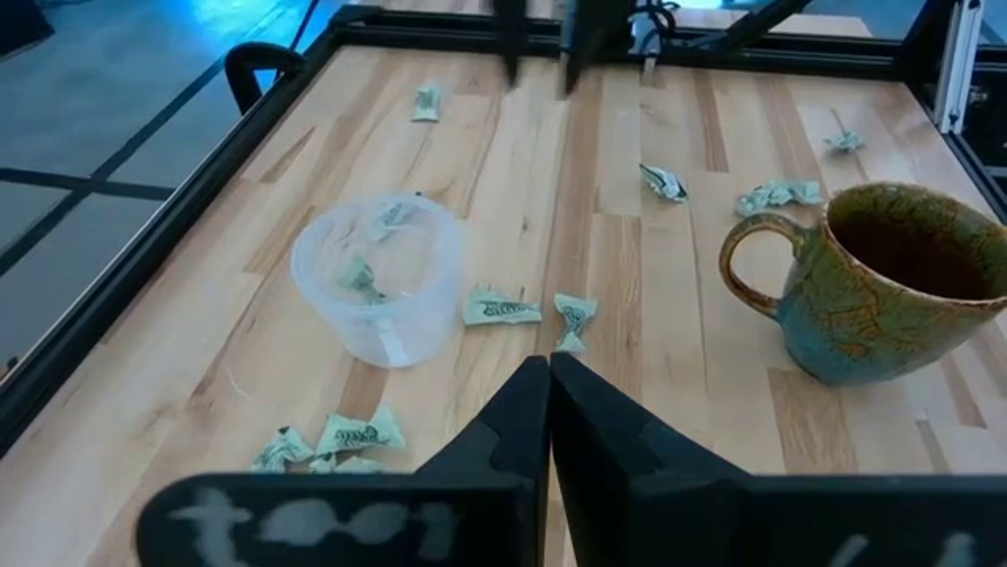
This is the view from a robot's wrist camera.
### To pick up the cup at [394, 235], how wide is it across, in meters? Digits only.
0.099

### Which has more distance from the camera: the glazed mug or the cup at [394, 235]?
cup

